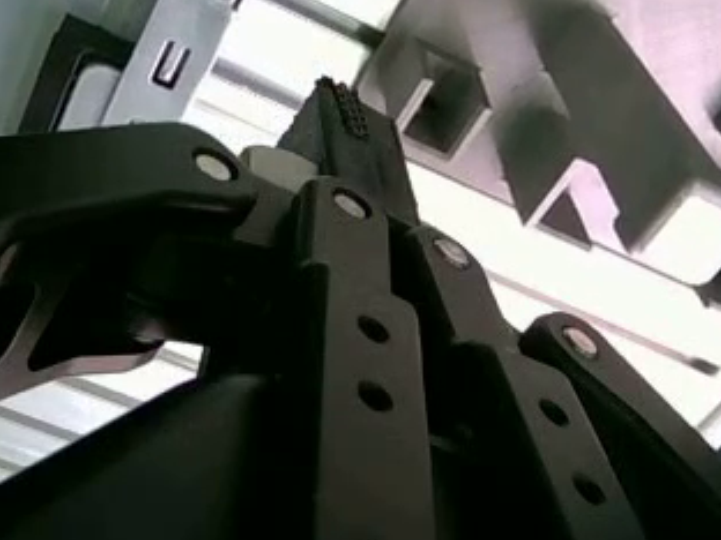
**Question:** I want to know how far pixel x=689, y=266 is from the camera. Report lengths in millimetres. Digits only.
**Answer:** 268

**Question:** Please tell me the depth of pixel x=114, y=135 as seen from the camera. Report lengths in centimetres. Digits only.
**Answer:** 11.3

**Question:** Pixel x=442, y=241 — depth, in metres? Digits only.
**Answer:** 0.133

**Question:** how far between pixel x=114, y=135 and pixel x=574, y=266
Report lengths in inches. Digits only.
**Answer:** 14.4

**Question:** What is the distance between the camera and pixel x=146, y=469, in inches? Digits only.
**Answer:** 3.0

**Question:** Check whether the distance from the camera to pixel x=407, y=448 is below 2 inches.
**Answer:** No.

